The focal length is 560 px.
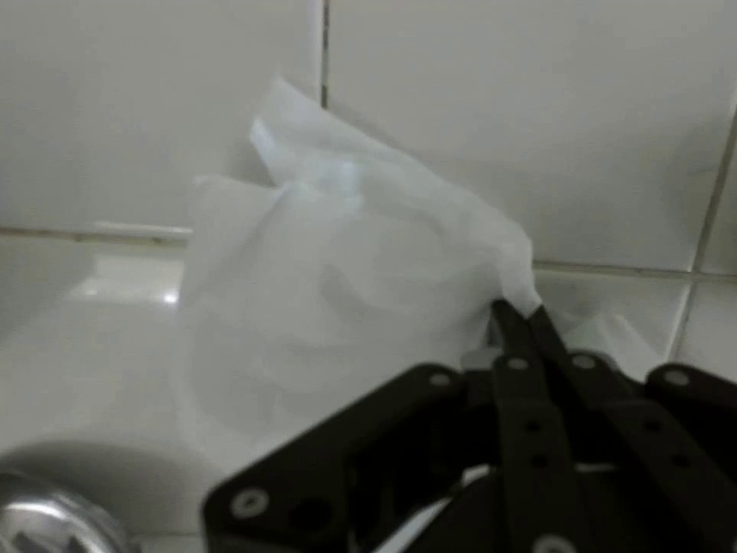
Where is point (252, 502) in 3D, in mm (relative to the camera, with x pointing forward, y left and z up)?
(88, 18, -35)

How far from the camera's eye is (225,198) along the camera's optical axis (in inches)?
6.19

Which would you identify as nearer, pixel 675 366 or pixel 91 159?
pixel 675 366

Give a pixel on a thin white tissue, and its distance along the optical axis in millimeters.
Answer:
(355, 285), 162 millimeters

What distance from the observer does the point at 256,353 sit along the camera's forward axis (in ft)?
0.568

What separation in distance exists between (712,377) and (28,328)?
187 millimetres

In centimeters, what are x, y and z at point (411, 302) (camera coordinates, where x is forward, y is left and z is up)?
(16.2, -1.2, -0.7)

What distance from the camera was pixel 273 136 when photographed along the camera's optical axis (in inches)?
5.94

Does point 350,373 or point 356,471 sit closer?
point 356,471

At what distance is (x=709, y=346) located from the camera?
0.558 feet

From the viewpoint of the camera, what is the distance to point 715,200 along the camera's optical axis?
0.499ft

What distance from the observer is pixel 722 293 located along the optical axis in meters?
0.163

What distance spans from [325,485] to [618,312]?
4.54 inches

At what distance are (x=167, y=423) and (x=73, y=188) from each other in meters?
0.078

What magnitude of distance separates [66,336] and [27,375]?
2.0 cm

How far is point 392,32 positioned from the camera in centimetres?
14.1

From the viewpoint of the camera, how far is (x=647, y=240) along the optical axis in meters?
0.158

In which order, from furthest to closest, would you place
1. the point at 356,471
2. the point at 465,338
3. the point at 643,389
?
the point at 465,338, the point at 643,389, the point at 356,471
